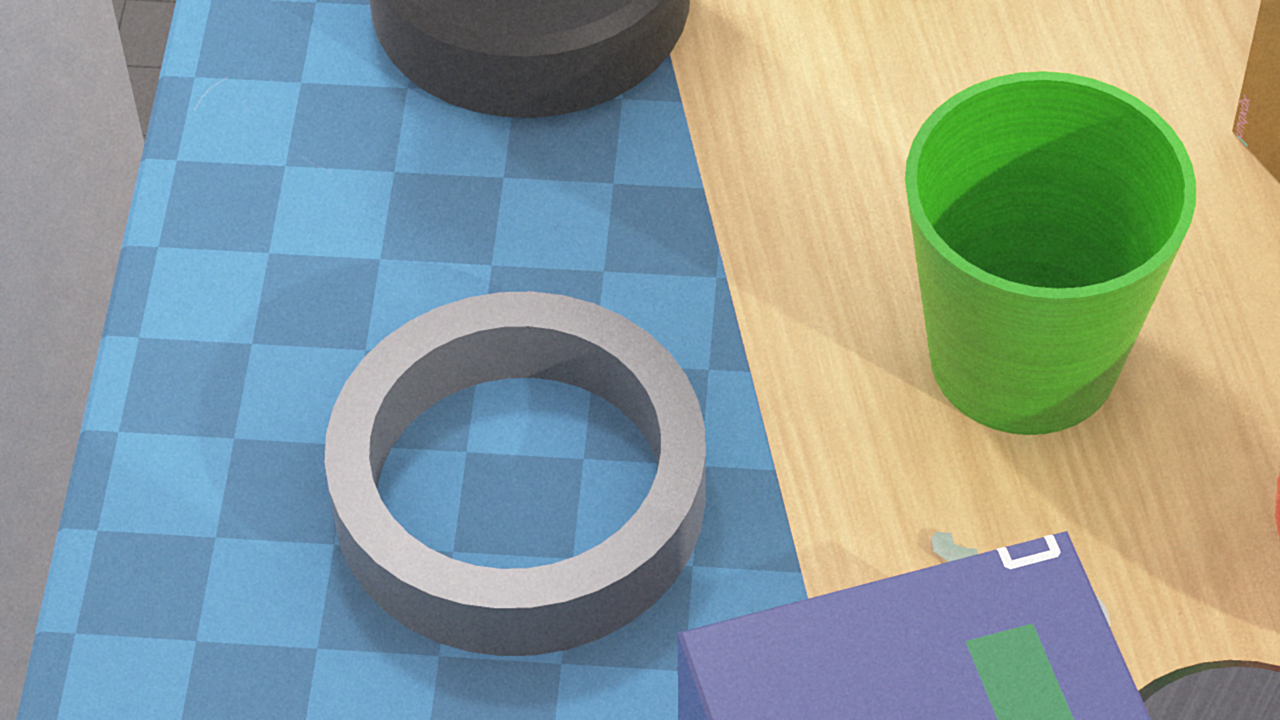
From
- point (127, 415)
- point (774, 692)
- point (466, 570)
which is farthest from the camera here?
point (127, 415)

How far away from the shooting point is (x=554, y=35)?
0.867 metres

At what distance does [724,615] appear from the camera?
31.37 inches

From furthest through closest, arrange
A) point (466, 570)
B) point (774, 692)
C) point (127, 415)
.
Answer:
point (127, 415)
point (466, 570)
point (774, 692)

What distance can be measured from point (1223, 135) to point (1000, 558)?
0.352 meters

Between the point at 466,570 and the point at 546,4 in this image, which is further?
the point at 546,4

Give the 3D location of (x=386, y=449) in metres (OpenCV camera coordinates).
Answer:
(-0.068, 0.024, 0.824)

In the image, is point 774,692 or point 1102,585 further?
point 1102,585

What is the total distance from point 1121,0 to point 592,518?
239mm

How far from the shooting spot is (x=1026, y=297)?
76.1 centimetres

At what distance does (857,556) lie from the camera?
80.6 centimetres

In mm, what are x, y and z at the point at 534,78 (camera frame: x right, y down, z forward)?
(-30, -80, 875)

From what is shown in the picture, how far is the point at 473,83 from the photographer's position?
0.881 m

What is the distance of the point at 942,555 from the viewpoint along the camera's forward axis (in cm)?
80.3

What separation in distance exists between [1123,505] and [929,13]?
179 millimetres

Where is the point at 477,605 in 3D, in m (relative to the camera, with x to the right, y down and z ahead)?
(-0.041, 0.062, 0.772)

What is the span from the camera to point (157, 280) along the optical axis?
863 millimetres

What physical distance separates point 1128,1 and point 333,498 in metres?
0.294

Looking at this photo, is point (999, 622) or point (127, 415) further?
point (127, 415)

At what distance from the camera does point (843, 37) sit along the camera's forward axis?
0.911 meters

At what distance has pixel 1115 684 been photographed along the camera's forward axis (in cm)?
55.0

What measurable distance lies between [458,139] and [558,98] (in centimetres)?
3.2

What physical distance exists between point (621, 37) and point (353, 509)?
170 millimetres
